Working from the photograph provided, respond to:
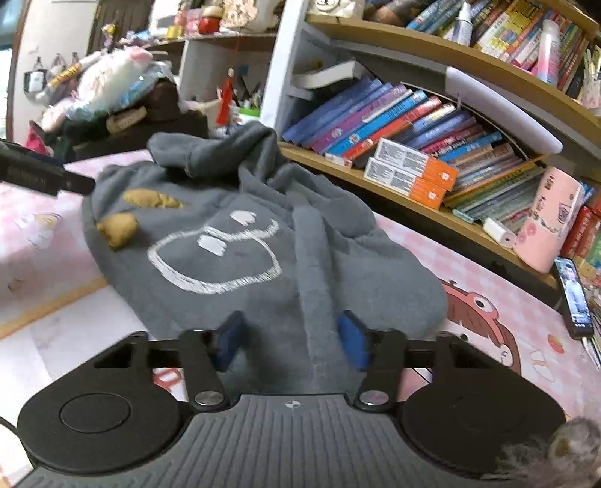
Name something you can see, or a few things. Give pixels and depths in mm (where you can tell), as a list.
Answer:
- black bar [41, 175]
- sweatshirt [233, 240]: 216 mm
- bookshelf [413, 124]: 432 mm
- phone [575, 297]
- pink cup [545, 222]

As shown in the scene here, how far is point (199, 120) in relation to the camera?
0.60 meters

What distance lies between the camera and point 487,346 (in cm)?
20.4

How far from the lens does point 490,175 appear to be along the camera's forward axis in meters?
0.38

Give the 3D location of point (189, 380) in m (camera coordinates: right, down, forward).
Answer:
(-0.026, 0.033, 0.062)

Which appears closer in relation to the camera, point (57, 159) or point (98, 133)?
point (57, 159)

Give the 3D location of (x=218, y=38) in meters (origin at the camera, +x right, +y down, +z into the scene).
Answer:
(-0.192, -0.568, 0.579)

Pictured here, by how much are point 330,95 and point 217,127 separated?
1.080 ft

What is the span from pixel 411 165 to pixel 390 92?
0.507ft

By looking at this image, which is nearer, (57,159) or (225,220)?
(225,220)

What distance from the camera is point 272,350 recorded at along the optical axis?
147 millimetres

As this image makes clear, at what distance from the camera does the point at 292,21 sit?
15.23 inches

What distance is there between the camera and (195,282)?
19.0 cm

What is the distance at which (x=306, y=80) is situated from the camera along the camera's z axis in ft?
1.51

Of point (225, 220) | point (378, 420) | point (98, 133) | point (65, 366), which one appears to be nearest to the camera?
point (378, 420)

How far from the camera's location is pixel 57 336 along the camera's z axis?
0.407 feet

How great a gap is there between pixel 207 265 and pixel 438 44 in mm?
449
